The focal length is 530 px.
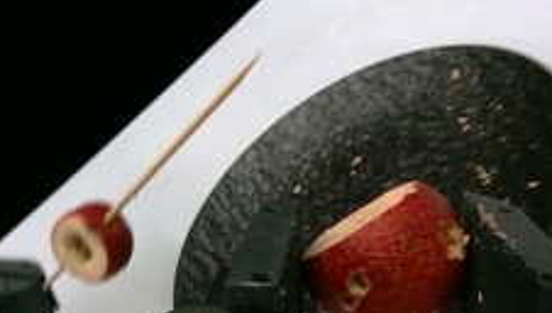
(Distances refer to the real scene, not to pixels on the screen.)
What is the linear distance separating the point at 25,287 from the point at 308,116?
0.18 m

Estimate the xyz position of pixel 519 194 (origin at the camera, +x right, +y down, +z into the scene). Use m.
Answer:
(0.094, 0.014, 0.195)

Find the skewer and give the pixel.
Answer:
(177, 145)

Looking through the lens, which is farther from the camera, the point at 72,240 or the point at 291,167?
the point at 291,167

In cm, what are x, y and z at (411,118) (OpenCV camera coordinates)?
(7.3, -2.0, 28.2)

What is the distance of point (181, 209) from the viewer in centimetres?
39.6

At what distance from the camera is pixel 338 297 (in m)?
0.09

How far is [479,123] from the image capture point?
24.3cm

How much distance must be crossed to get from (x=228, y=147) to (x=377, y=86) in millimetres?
151

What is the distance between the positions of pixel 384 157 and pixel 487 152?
2.35 inches

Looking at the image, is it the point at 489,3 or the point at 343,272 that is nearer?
the point at 343,272

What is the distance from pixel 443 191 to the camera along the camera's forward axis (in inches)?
9.08

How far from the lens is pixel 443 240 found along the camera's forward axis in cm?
8.7

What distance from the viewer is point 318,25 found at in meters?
0.51

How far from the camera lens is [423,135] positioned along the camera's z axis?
0.27 meters

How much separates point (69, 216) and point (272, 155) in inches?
5.72

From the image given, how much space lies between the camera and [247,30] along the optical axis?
0.64 m

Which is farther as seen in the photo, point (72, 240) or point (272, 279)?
point (72, 240)
